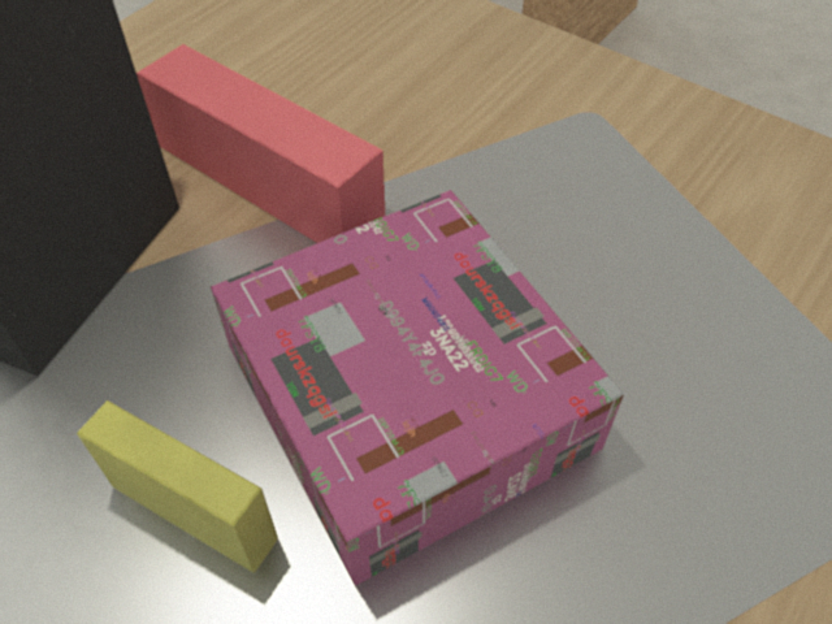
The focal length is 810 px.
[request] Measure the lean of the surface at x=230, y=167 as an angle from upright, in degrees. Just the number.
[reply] 0
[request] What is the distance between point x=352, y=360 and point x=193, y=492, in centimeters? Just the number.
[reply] 8.2
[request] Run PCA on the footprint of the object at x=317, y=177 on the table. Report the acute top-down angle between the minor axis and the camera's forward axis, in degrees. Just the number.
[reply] 38
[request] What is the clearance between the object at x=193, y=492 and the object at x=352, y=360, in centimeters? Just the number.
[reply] 1.8
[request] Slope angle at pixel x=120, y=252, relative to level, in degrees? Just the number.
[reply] 90
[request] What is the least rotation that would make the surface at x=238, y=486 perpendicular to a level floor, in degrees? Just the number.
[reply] 89
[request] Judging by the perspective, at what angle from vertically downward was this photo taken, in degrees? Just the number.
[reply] 38
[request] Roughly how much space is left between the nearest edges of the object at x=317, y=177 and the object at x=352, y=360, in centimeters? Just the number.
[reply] 2.2
